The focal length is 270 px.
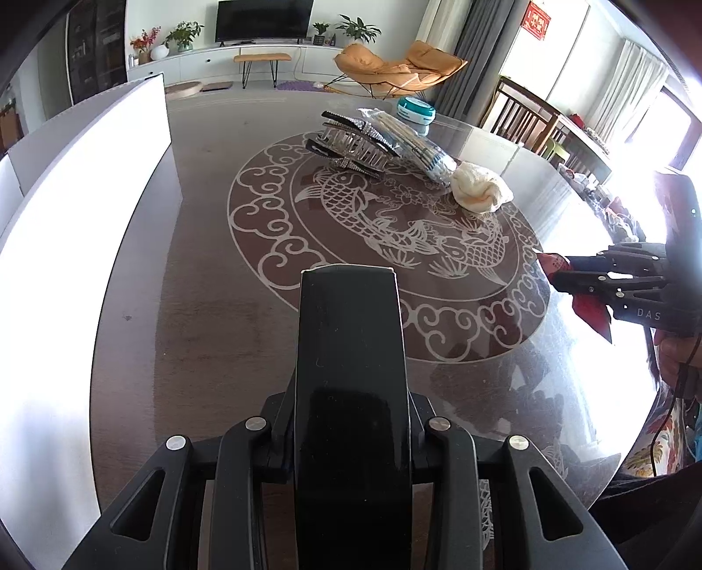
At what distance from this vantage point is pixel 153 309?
0.149 meters

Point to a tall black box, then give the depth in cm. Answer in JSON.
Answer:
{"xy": [349, 333], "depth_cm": 8.5}

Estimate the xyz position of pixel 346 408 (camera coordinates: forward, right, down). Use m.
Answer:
(0.073, 0.001, 0.030)

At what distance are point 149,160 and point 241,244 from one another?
0.171 metres

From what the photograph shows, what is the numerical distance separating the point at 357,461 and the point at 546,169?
2.871 ft

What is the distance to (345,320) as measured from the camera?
87 mm

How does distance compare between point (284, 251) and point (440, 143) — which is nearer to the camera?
point (284, 251)

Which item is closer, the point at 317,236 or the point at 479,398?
the point at 479,398

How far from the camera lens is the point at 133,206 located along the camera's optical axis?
18.3 centimetres

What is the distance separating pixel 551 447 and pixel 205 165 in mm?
421

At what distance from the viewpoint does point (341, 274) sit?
0.310 feet

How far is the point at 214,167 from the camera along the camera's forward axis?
23.4 centimetres

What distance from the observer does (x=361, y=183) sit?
0.256 metres

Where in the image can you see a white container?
(87,197)

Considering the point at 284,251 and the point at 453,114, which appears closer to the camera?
the point at 284,251

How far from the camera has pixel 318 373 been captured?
7.8 centimetres

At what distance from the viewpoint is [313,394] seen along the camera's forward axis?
0.246 feet

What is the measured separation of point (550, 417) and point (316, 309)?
0.219 meters

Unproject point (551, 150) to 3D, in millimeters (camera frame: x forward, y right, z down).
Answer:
(1550, 1822, -1349)
